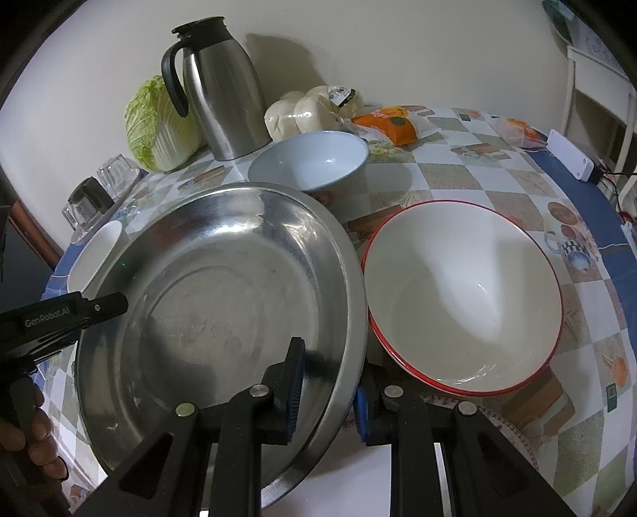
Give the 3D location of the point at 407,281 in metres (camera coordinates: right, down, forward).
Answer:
(0.059, 0.001, 0.164)

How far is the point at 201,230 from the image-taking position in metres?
0.19

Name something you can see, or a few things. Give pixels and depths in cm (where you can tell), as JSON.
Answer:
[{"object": "orange packet", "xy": [390, 123], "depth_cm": 27.2}, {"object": "square white bowl", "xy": [94, 255]}, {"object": "cabbage", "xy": [159, 127], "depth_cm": 30.9}, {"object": "steel thermos jug", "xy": [219, 88], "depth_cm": 26.9}, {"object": "pale blue bowl", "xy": [309, 159], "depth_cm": 24.7}, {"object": "white power strip", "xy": [569, 155]}]

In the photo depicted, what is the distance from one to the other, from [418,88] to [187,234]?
49.1 cm

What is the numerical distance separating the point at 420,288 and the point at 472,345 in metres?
0.06

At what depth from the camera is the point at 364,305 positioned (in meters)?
0.10

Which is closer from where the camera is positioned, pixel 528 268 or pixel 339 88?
pixel 528 268

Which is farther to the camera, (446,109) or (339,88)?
(446,109)

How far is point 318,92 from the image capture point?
0.32 m

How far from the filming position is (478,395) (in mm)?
73

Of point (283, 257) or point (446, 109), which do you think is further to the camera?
point (446, 109)

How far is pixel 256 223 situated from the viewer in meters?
0.18

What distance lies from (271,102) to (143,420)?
21.73 inches

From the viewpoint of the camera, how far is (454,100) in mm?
350

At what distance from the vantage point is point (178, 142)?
355 mm

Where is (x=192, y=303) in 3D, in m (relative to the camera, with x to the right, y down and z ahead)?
(-0.100, 0.018, 0.168)

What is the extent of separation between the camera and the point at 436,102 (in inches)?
14.33

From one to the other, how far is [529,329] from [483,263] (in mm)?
57
